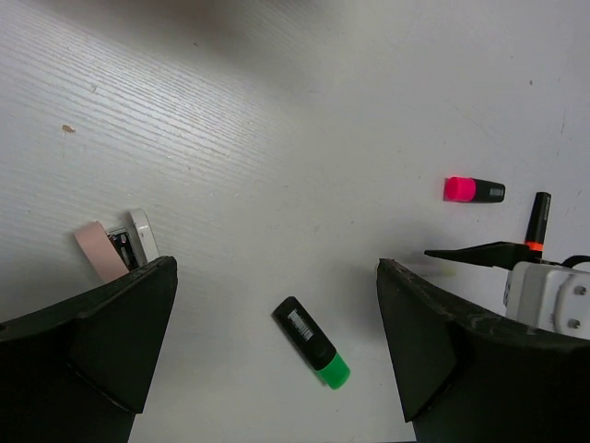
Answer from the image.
For this photo, is point column 222, row 375 or point column 414, row 384 closer to the camera?
=> point column 414, row 384
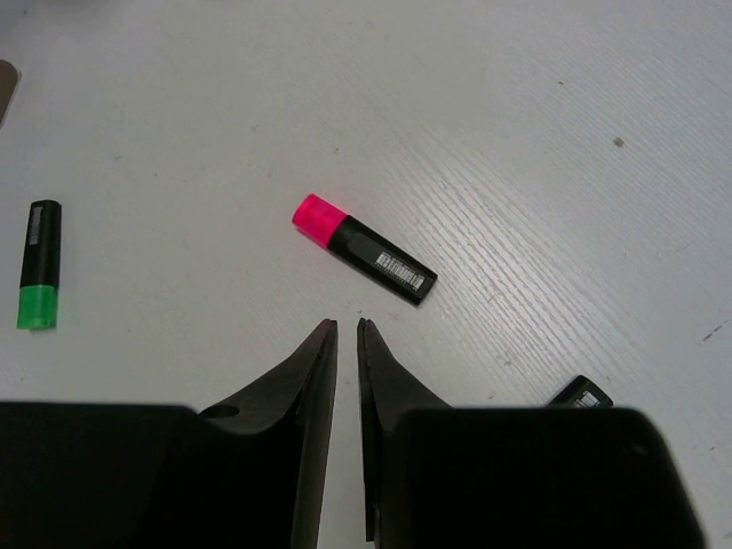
For this photo, is point column 352, row 528 or point column 47, row 170 closer to the camera?
=> point column 352, row 528
